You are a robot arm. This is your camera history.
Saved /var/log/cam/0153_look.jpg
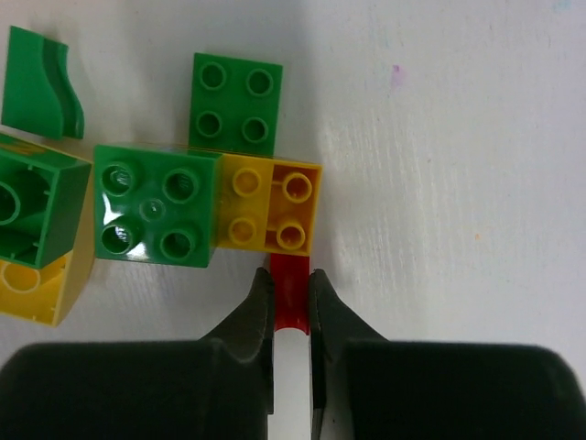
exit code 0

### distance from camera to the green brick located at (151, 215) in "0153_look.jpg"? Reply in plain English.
The depth is 0.097 metres.

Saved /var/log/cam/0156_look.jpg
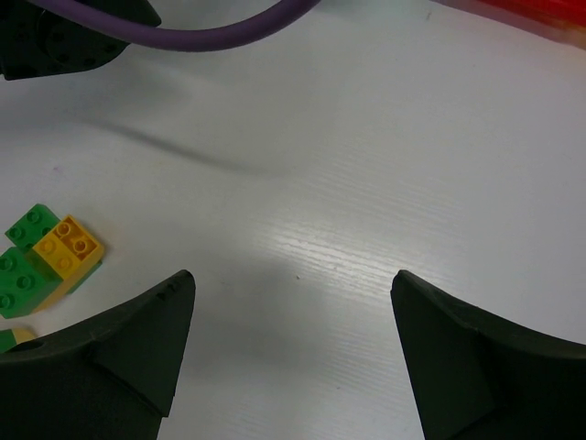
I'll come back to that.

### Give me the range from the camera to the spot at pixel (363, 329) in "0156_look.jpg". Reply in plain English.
It's 0.267 metres away.

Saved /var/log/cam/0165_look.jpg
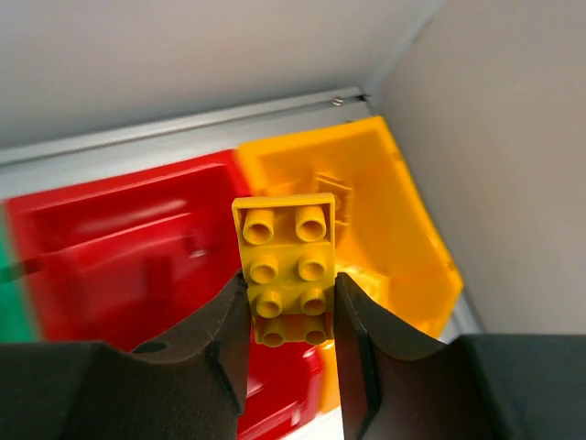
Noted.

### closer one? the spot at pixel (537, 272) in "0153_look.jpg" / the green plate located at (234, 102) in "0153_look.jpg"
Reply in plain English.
The green plate located at (234, 102) in "0153_look.jpg" is the nearer one.

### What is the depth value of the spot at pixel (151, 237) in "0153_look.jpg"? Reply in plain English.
Looks like 0.099 metres.

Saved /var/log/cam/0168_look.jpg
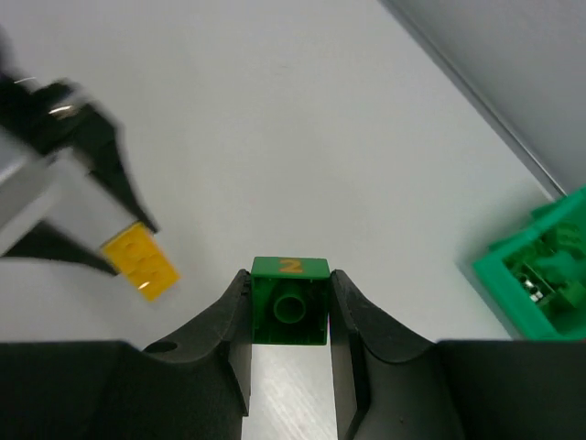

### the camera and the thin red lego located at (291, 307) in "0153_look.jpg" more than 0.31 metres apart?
Nope

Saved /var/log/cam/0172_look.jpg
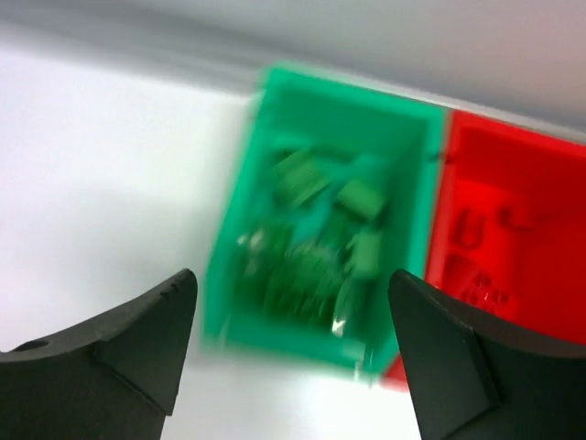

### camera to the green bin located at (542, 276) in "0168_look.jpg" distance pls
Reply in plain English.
0.427 metres from the camera.

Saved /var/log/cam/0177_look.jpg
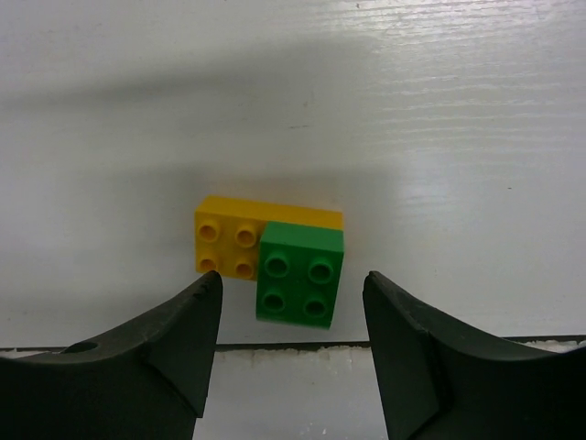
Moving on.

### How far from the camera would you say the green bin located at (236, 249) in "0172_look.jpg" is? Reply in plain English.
It's roughly 0.225 metres from the lens.

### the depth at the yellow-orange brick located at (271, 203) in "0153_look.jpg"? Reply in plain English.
About 0.120 metres from the camera.

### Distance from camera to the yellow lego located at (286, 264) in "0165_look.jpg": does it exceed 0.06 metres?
Yep

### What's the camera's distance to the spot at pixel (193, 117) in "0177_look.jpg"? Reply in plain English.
About 0.146 metres from the camera.

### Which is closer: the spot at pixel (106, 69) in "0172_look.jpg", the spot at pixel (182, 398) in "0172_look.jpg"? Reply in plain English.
That would be the spot at pixel (182, 398) in "0172_look.jpg".

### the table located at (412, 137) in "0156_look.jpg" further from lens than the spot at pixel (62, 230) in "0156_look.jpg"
Yep

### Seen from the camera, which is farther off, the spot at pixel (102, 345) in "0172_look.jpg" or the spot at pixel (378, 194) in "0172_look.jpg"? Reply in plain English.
That would be the spot at pixel (378, 194) in "0172_look.jpg".

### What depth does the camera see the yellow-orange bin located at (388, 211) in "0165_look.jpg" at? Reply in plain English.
Somewhere near 0.275 metres.

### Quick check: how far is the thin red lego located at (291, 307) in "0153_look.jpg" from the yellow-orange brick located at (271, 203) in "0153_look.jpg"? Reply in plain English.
Approximately 0.044 metres.

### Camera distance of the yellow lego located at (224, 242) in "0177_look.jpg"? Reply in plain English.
Somewhere near 0.148 metres.

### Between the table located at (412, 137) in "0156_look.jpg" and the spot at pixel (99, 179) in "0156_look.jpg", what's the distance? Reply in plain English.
Best guess: 0.245 metres.

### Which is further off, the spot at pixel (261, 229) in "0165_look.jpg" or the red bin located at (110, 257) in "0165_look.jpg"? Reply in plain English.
The red bin located at (110, 257) in "0165_look.jpg" is further.

